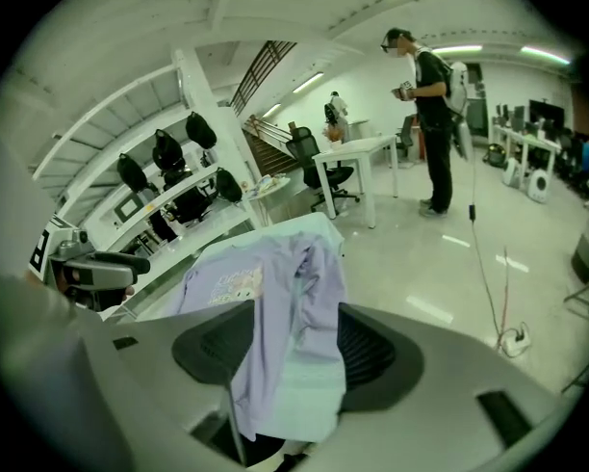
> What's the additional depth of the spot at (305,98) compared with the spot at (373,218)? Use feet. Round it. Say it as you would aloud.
seven feet
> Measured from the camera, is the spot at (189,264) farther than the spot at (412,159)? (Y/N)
N
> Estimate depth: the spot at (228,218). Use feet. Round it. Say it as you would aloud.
four feet
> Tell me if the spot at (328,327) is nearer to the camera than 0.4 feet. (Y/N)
N
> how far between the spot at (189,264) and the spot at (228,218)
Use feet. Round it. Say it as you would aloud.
three feet
